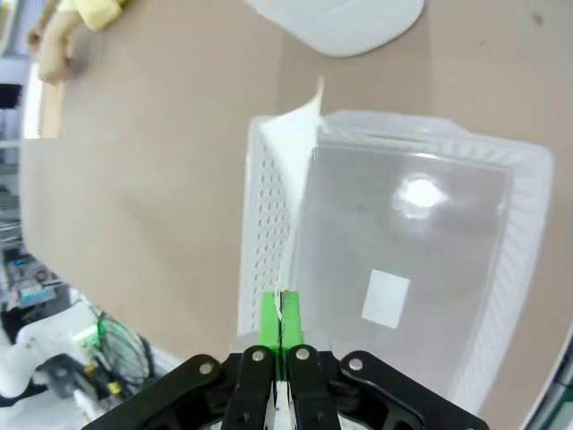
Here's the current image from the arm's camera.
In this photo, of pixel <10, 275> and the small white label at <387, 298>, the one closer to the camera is the small white label at <387, 298>.
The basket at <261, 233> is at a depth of 0.27 m.
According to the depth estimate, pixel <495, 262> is 0.23 m from the camera.
